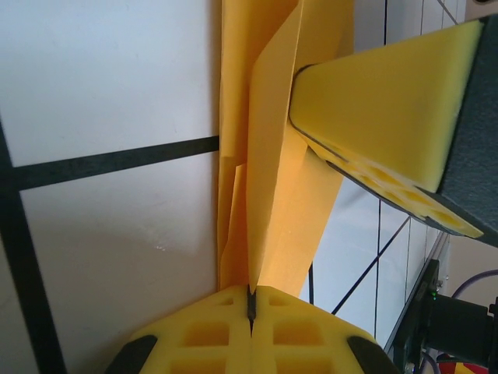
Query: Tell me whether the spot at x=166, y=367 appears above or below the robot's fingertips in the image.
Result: below
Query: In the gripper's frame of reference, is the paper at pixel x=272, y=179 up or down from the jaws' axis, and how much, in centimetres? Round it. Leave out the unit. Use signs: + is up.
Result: 4
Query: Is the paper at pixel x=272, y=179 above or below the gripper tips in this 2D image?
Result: above
